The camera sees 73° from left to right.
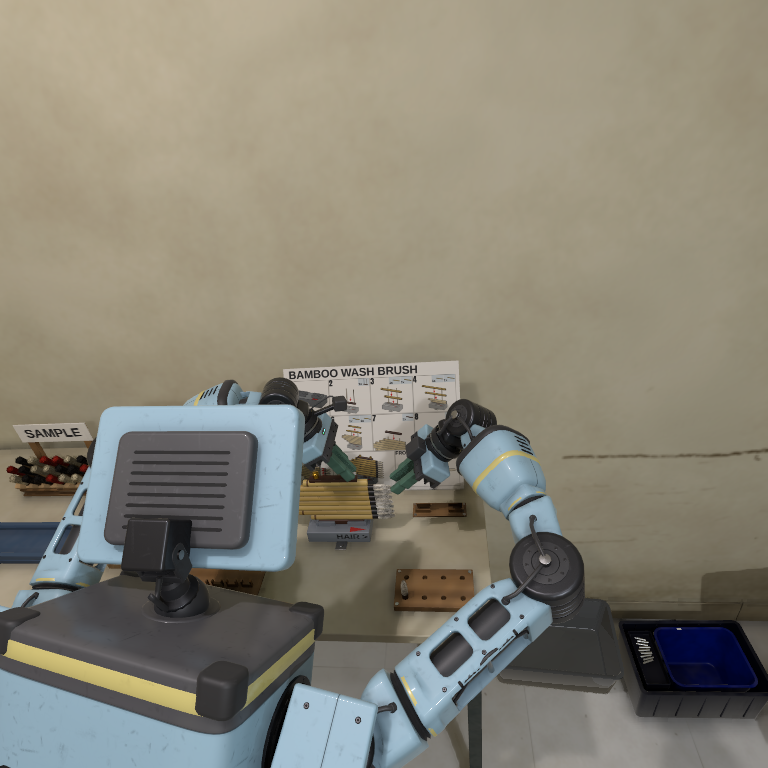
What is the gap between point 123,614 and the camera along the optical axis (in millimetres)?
667

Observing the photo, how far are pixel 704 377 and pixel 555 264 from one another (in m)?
0.48

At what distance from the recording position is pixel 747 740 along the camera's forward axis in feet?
4.64

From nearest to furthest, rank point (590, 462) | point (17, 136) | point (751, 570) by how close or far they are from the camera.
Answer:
point (17, 136) → point (590, 462) → point (751, 570)

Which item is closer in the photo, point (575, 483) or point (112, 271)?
point (112, 271)

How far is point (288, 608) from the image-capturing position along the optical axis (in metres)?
0.74

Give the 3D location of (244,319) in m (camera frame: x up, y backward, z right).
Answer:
(0.156, -1.253, -0.338)

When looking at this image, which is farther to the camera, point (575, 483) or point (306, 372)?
point (575, 483)

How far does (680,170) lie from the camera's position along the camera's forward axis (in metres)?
0.99

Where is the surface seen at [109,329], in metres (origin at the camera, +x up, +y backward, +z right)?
(0.137, -1.303, -0.692)

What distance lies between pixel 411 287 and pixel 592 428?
606 mm

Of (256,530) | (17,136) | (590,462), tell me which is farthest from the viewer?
(590,462)

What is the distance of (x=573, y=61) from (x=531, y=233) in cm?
30.7

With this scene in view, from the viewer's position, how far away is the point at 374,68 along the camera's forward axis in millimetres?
945

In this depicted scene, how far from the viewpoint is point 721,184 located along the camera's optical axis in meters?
1.00

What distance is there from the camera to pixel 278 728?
614 millimetres

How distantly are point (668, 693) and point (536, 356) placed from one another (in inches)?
39.41

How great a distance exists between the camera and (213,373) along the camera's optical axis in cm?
134.9

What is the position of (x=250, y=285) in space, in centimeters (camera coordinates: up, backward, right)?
(22.9, -120.3, -31.1)

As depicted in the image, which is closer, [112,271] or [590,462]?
[112,271]

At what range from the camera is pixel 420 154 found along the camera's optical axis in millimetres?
1017

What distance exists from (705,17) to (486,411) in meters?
0.75

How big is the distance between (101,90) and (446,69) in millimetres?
667
